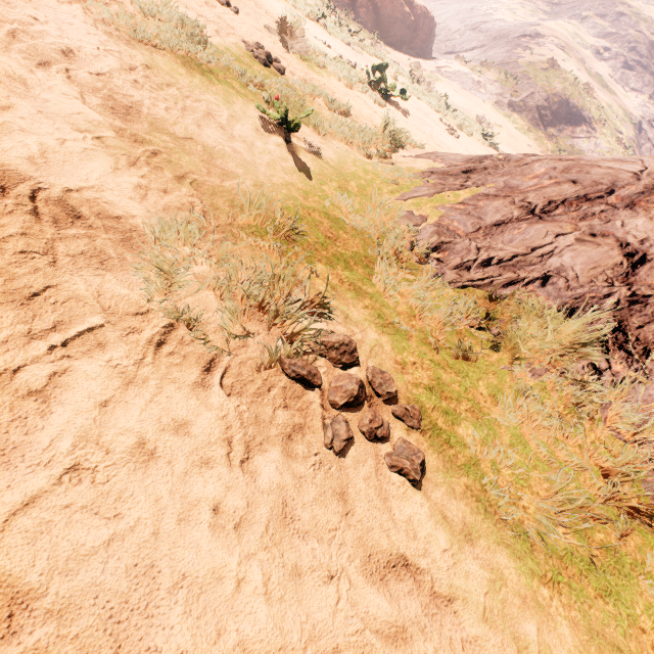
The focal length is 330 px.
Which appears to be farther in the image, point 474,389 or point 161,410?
point 474,389

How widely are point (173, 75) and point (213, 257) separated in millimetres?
2378

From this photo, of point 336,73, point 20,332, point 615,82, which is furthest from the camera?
point 615,82

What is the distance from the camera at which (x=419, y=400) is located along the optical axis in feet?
5.80

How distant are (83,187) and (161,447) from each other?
1.35 metres

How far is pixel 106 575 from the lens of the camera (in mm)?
837

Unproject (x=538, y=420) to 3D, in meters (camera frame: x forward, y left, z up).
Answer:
(1.92, -1.24, -0.55)

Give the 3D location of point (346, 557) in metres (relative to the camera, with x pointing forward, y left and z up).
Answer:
(1.10, -0.07, -0.78)

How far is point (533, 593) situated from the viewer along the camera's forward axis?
133 centimetres

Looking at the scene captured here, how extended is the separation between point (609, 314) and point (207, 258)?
2734 millimetres

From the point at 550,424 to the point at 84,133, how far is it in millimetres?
3167

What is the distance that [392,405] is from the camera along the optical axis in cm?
169

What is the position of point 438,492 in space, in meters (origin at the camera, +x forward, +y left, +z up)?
(1.46, -0.50, -0.74)

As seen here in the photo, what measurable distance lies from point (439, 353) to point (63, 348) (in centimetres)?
192

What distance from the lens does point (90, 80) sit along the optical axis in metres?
2.20

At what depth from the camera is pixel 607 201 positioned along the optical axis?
106 inches

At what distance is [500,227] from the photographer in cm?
284

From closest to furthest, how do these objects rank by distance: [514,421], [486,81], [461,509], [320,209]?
[461,509], [514,421], [320,209], [486,81]

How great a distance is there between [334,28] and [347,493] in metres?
16.1

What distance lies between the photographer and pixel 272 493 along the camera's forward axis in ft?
3.76

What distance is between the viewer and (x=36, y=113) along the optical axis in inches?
70.3

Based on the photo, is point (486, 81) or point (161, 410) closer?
point (161, 410)

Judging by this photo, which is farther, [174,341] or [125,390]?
[174,341]
